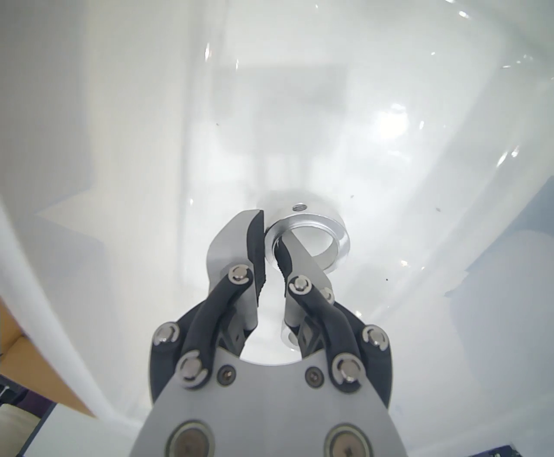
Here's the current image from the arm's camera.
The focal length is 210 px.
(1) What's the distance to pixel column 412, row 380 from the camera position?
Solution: 24.2 cm
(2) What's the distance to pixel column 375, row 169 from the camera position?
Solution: 11.6 cm
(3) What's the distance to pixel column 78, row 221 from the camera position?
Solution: 16.6 cm
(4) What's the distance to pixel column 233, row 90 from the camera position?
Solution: 10.5 cm
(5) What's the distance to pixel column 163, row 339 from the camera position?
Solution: 6.8 cm
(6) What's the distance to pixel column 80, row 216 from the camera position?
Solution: 16.2 cm
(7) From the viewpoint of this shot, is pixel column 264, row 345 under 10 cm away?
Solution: no
